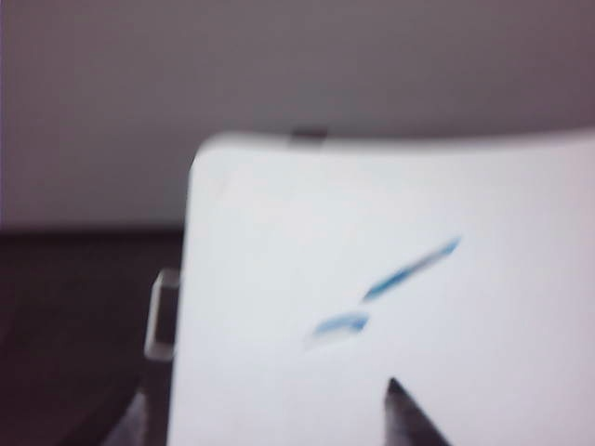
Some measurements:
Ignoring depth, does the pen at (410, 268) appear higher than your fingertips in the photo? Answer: yes
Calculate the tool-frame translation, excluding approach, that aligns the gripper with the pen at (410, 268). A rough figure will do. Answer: right: 12 centimeters, then down: 20 centimeters
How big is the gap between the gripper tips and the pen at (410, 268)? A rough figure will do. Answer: 40 centimeters
